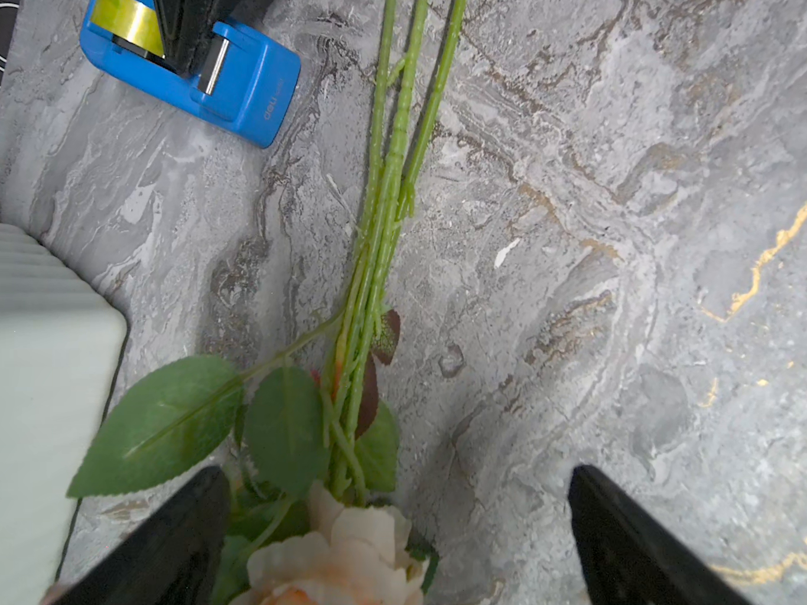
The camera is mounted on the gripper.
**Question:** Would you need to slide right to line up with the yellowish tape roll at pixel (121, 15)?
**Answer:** No

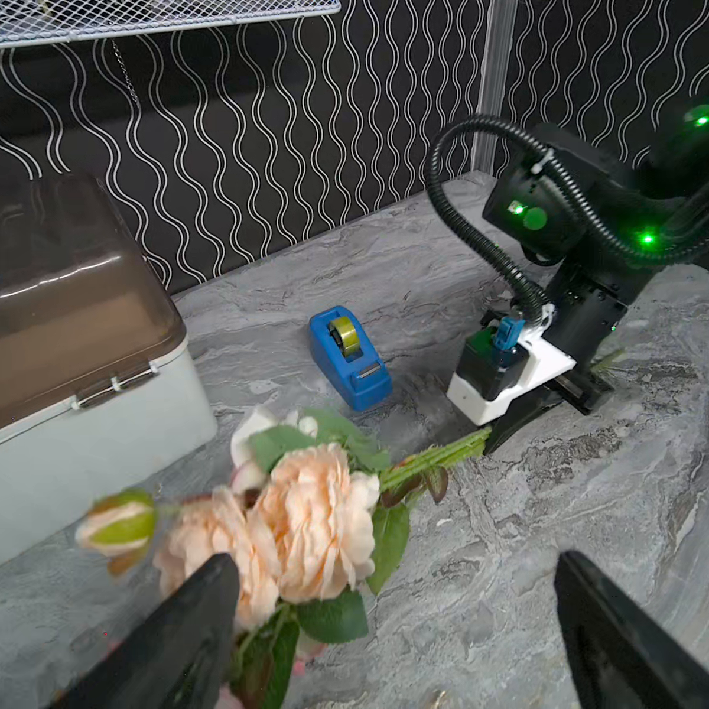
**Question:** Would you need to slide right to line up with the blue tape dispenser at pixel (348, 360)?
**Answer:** No

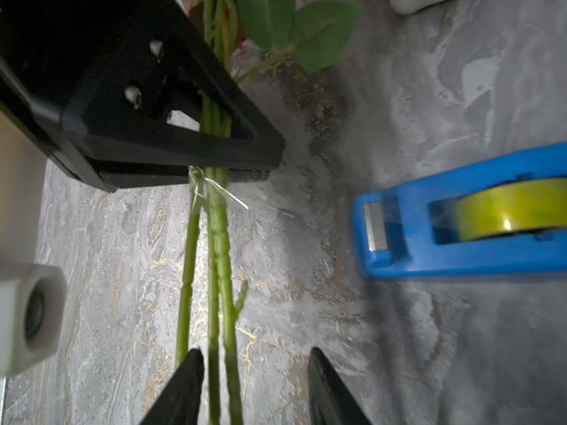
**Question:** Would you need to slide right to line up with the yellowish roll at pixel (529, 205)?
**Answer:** Yes

